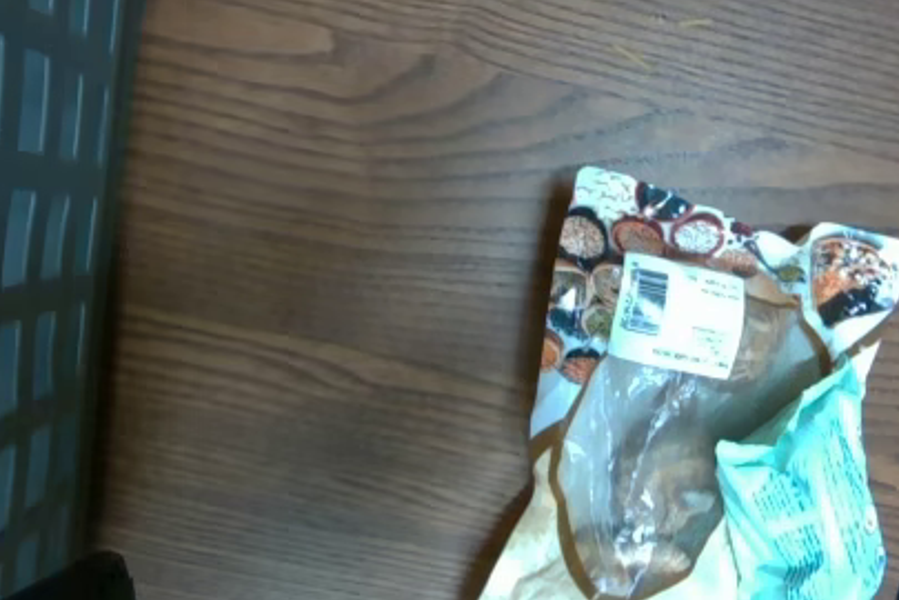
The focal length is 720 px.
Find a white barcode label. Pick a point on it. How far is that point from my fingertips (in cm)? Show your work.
Where the fingertips would meet: pixel (498, 596), depth ≈ 9.5 cm
White barcode label: pixel (675, 330), depth ≈ 27.5 cm
Ahead = object depth − fingertip depth = 27.5 − 9.5 = 18.0 cm
Right of the fingertips ≈ 6.6 cm
Down from the fingertips ≈ -3.8 cm
Total distance = √(ahead² + right² + down²) = √(18.0² + 6.6² + (-3.8)²) = 19.5 cm
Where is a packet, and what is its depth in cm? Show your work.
Pixel: (687, 578)
Edge pixels: (532, 432), (874, 518)
Size in pixels = √((874 − 532)² + (518 − 432)²) = 353 px
Actual size ≈ 14.0 cm
Distance from the camera = focal length × actual size ÷ size in pixels = 720 × 14.0 ÷ 353 = 28.6 cm
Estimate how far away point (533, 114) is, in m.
0.290
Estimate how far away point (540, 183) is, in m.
0.294
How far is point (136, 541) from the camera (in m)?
0.308
